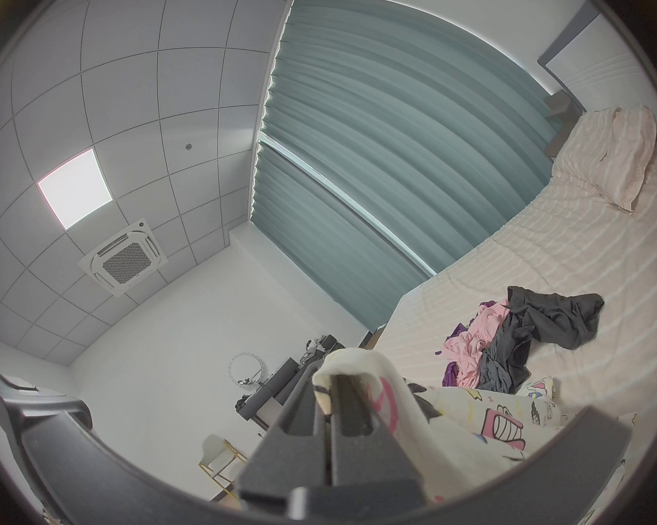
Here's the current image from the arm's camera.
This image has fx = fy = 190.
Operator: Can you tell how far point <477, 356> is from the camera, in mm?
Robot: 424 mm
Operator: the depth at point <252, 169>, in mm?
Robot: 2432 mm
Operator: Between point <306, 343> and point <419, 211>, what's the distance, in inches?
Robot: 94.3 in
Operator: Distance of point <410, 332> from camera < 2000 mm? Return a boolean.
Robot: true
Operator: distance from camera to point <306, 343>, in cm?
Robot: 279.6 cm
